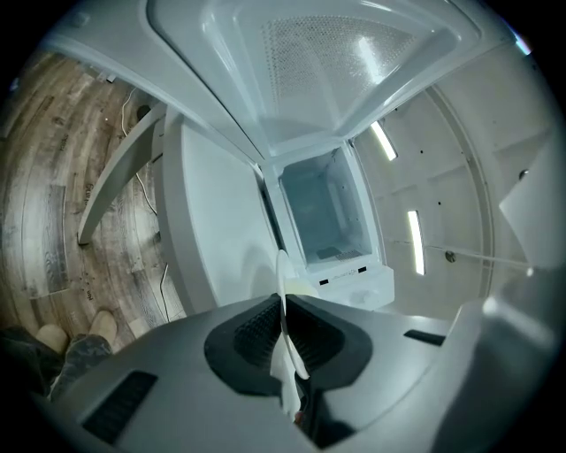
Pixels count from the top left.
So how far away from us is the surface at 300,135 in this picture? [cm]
21.1cm
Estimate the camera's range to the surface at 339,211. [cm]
49.2cm
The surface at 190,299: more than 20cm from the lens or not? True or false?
false
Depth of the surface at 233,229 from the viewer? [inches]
5.2in
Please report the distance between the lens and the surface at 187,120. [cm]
7.1cm
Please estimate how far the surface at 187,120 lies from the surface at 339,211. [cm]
51.5cm
